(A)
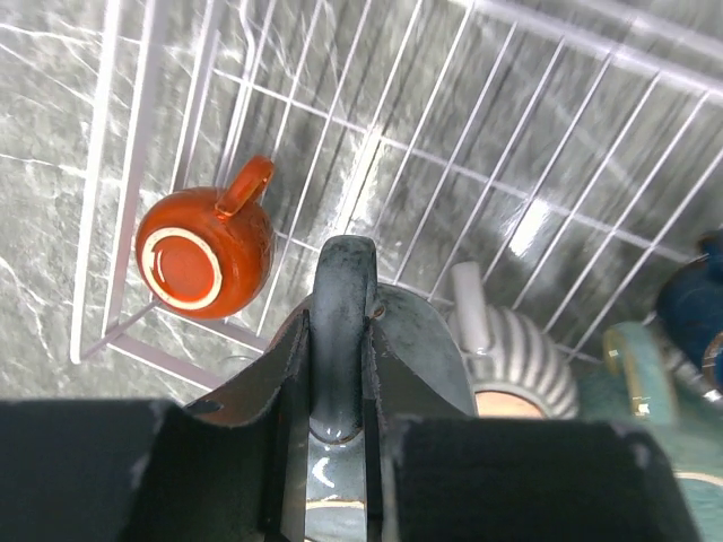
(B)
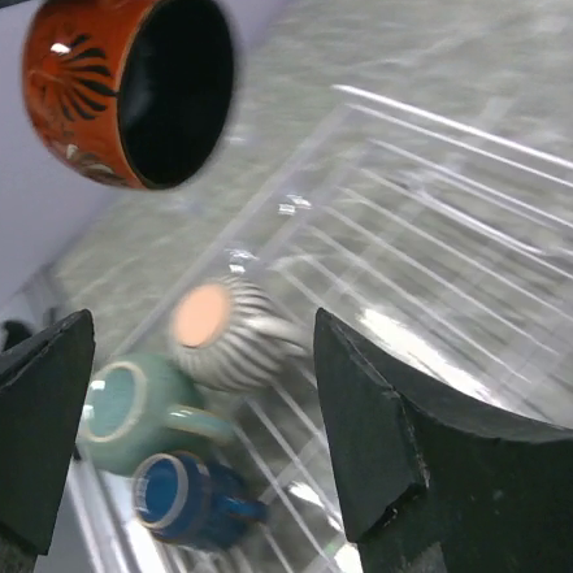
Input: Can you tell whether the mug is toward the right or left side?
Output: left
